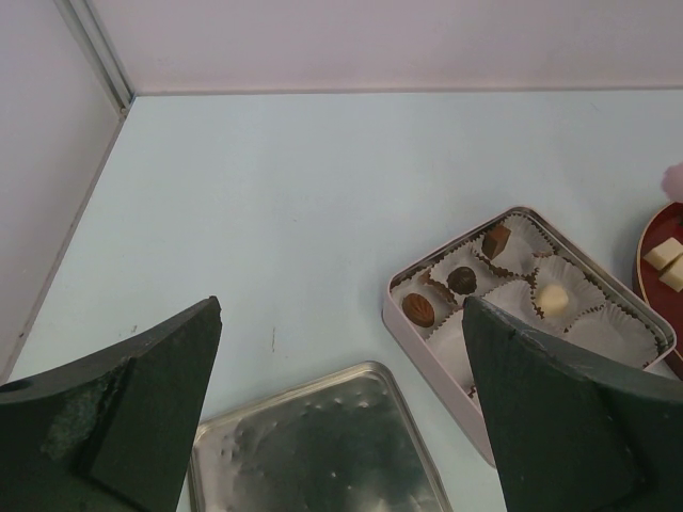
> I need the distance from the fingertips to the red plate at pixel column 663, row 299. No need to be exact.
41cm.
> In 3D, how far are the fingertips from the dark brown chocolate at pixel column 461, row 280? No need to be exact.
28cm.
